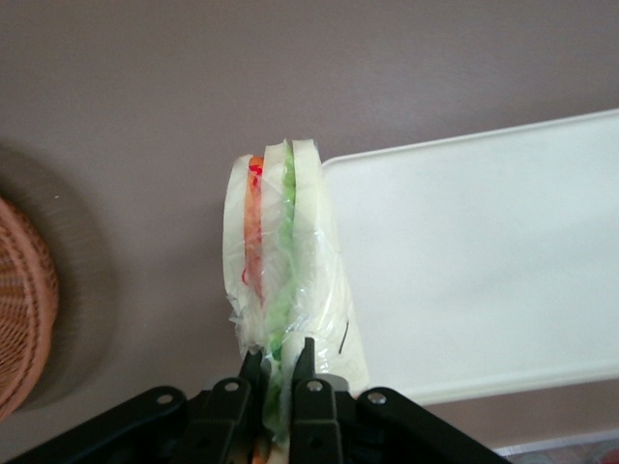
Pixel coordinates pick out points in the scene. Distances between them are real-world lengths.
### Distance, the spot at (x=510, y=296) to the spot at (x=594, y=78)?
21.6 centimeters

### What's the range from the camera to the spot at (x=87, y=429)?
9.6 centimeters

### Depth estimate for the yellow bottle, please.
Not found

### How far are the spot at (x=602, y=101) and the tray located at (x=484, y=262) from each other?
18.2 centimeters

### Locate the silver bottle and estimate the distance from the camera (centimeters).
Not in the image

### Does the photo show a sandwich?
Yes

